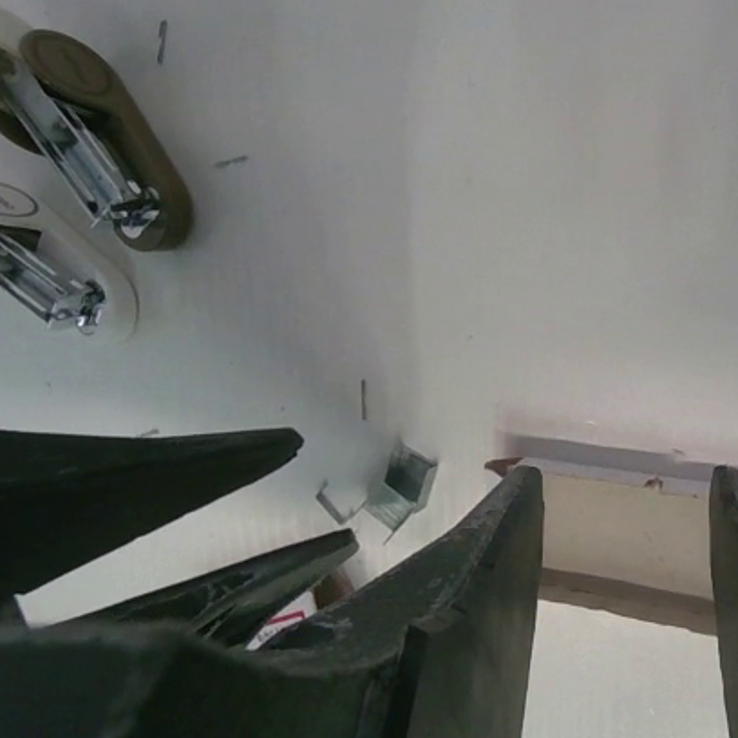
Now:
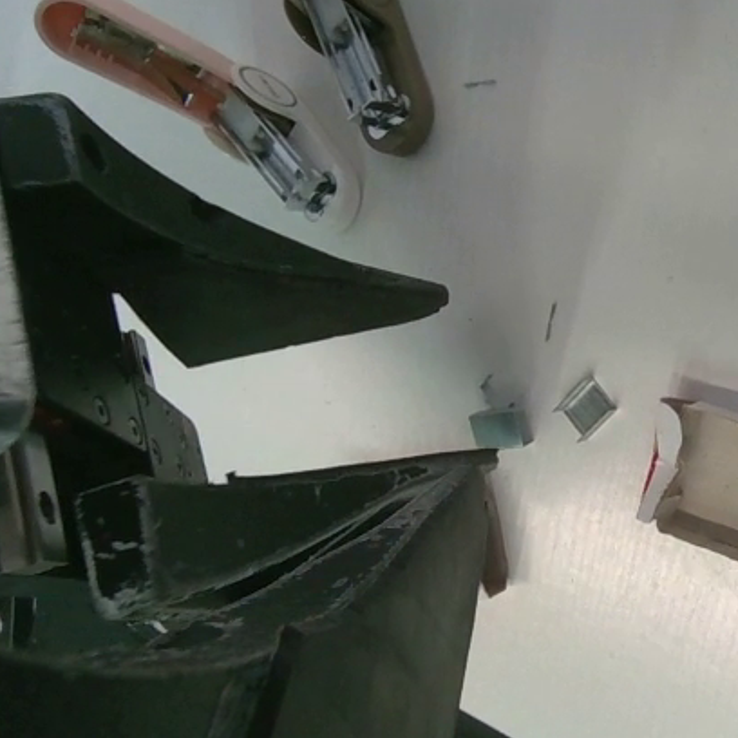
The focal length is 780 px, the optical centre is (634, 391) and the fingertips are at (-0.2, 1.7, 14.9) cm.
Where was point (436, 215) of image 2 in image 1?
[222, 308]
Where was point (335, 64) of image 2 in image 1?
[63, 165]
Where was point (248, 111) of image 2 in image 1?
out of view
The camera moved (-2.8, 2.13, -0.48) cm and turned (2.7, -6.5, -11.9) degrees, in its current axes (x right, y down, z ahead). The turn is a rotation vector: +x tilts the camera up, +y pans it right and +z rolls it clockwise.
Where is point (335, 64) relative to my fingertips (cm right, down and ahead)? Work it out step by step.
In image 1: (63, 165)
Lens distortion: small
With the camera's turn undone = (63, 165) rotated by (-2.7, 6.5, 11.9) degrees = (244, 123)
Parallax in x = 244 - 335 = -91 px
Pixels from centre = 244 - 634 = -390 px
Depth = (focal length · move right - pixels from centre · move ahead) / parallax = (780 · (-2.8) - (-390) · (-0.48)) / (-91) = (-2184 - 187.2) / (-91) = -2371.2 / (-91) = 26.1 cm
Right of the camera ≈ -10.1 cm
Down from the camera ≈ -11.0 cm
From the fingertips = (right, down, depth) - fingertips = (-10.1, -11.0, 26.1) - (-0.2, 1.7, 14.9) = (-9.9, -12.7, 11.2) cm
If I closed now, would that point be between the fingertips? no
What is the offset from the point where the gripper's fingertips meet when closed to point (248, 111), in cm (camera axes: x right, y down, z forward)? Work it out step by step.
In image 1: out of view, so can't triangulate
Depth ≈ 27.3 cm
Right of the camera ≈ -13.7 cm
Down from the camera ≈ -9.9 cm
From the fingertips = (right, down, depth) - fingertips = (-13.7, -9.9, 27.3) - (-0.2, 1.7, 14.9) = (-13.5, -11.6, 12.4) cm
If I closed now, would that point be between the fingertips? no
